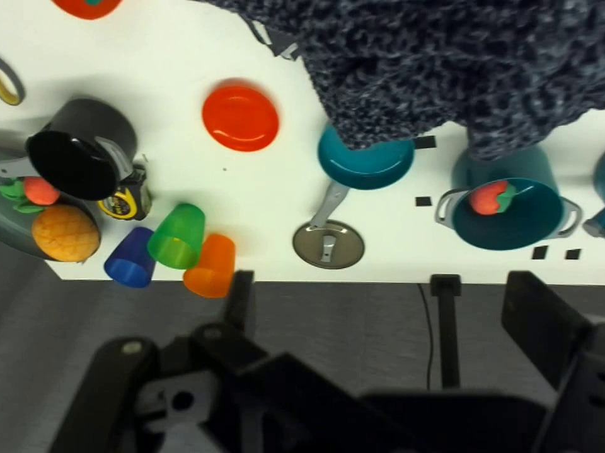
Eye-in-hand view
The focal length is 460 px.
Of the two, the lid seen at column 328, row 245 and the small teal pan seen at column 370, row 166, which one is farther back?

the lid

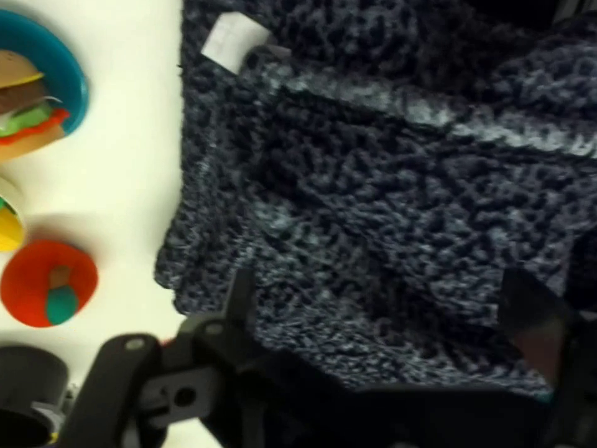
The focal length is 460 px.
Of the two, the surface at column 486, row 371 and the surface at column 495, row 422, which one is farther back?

the surface at column 486, row 371

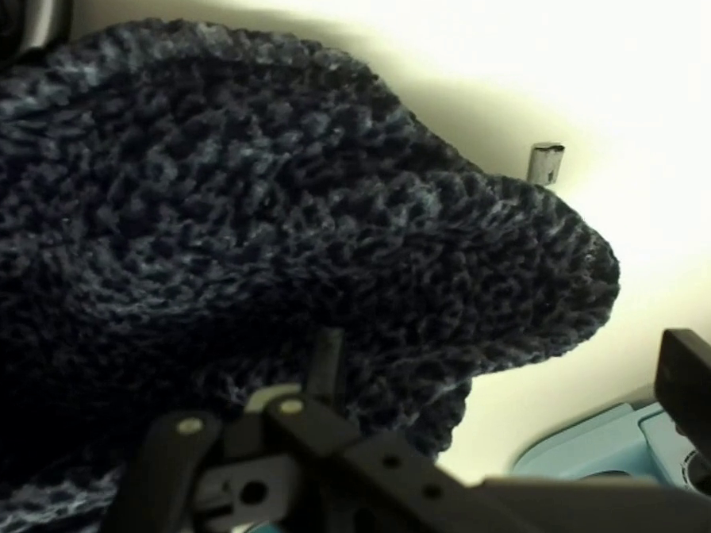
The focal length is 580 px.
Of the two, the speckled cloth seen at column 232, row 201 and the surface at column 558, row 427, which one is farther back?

the surface at column 558, row 427

